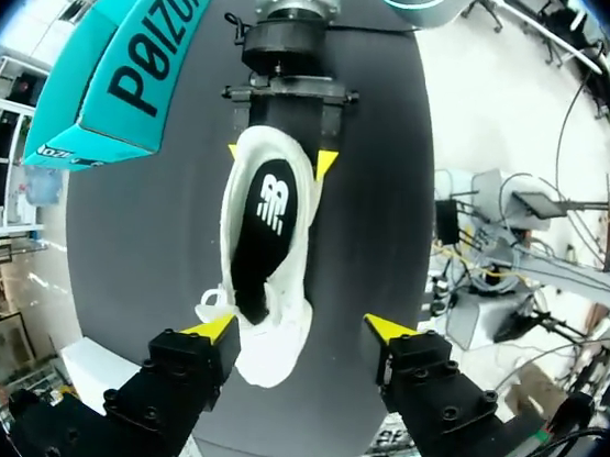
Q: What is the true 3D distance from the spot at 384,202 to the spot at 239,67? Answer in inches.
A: ~11.3 in
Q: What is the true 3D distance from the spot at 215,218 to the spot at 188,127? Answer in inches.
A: ~5.6 in
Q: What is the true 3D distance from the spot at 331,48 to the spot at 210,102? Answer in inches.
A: ~7.7 in
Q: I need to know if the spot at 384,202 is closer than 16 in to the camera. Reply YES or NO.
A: YES
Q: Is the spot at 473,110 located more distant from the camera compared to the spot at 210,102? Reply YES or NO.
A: YES
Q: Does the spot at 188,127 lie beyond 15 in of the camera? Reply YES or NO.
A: NO
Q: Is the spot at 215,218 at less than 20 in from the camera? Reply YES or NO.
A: YES
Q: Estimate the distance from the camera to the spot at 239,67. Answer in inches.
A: ~10.9 in
